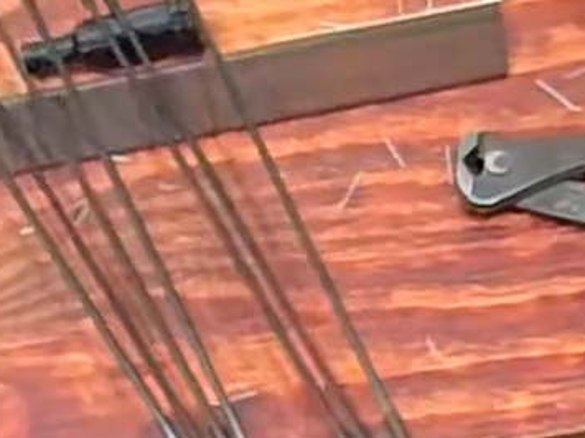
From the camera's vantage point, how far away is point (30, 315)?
41.4 cm

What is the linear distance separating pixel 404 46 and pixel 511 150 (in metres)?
0.06

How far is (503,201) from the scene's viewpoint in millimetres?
405

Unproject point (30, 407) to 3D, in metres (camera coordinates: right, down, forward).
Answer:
(-0.083, 0.060, 0.396)

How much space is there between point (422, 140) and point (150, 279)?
4.40 inches

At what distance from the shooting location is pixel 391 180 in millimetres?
423

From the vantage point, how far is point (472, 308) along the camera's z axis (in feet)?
1.30

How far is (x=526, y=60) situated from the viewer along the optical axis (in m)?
0.44

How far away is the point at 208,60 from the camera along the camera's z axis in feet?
1.44

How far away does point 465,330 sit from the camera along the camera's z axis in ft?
1.29

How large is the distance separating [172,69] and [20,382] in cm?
12.1

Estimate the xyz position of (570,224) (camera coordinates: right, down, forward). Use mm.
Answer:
(95, 2, 404)

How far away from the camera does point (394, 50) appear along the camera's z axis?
44.3cm

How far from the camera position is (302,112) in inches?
17.36

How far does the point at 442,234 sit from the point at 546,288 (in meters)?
0.04

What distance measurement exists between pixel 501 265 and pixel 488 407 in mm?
49

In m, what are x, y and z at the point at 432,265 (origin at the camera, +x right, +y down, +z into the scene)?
(0.048, 0.016, 0.406)

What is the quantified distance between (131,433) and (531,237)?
14.6 centimetres
